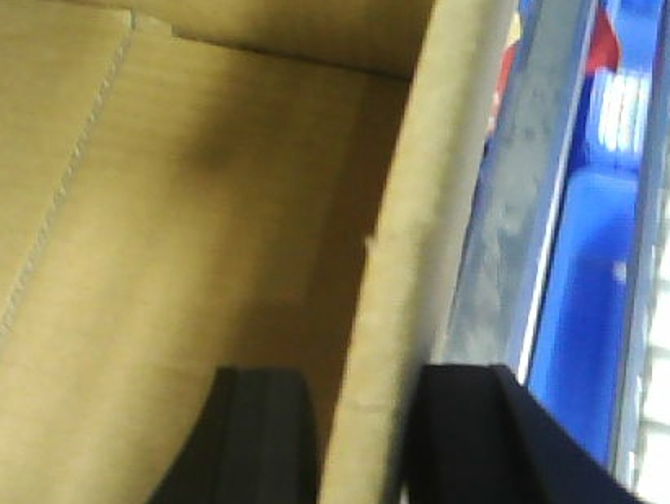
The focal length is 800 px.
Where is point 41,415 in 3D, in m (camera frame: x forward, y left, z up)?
(0.282, 0.100, -0.055)

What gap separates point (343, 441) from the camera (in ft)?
0.304

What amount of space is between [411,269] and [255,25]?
22.7 cm

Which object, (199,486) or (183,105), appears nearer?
(199,486)

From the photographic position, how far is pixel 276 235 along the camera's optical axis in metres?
0.298

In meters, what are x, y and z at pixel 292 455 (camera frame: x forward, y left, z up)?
(0.088, 0.005, -0.022)

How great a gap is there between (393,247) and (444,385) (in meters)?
0.020

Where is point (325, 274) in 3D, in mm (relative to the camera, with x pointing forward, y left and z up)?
(291, 4, -8)

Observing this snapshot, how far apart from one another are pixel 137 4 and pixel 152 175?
0.069 m

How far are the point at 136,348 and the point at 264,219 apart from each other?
65mm

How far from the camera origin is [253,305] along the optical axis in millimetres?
287

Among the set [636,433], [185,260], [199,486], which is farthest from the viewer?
[636,433]

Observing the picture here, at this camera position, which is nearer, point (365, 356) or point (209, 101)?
point (365, 356)

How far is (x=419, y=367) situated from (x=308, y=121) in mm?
219

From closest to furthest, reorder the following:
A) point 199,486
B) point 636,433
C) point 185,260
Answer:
point 199,486 → point 185,260 → point 636,433

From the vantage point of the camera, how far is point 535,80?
400mm

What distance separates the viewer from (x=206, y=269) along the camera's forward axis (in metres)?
0.294

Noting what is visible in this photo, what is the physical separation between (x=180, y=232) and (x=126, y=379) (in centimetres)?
5.6

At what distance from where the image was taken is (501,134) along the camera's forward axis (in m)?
0.400

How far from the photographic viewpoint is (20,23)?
13.09 inches

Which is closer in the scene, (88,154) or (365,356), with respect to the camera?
(365,356)

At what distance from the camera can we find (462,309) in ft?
1.167

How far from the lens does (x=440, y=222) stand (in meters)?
0.098
